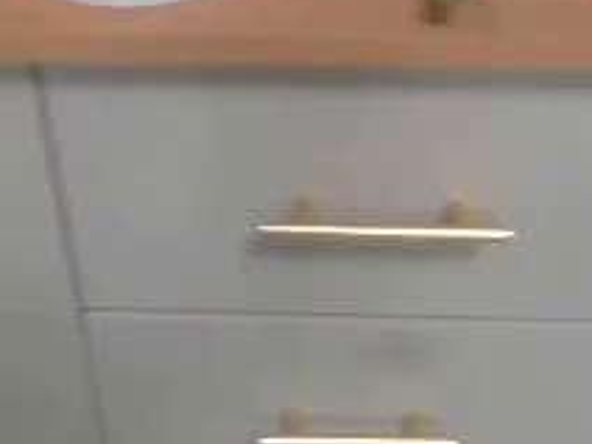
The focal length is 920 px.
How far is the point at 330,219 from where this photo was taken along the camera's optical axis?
570 mm

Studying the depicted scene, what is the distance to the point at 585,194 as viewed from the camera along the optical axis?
1.811 ft

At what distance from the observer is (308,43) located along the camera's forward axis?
46.3 centimetres

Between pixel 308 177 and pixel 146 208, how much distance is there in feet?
0.34

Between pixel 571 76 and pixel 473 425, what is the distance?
363mm

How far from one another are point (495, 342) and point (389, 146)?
21.4 centimetres

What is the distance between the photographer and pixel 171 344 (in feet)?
2.21

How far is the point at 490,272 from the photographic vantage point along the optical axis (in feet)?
2.00

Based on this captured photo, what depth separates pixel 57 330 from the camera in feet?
2.18

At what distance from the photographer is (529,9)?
490 mm

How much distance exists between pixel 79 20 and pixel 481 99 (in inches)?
8.54

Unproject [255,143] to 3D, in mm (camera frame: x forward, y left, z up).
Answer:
(524, 24, 45)

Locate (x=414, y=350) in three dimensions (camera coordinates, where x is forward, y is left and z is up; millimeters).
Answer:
(680, -85, -93)

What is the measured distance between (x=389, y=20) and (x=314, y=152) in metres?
0.09

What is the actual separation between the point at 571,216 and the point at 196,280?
242mm

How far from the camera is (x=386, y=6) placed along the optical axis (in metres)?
0.49

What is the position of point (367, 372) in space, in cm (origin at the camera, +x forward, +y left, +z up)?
(70.3, -5.3, -11.4)

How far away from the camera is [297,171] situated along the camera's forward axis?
0.54 metres
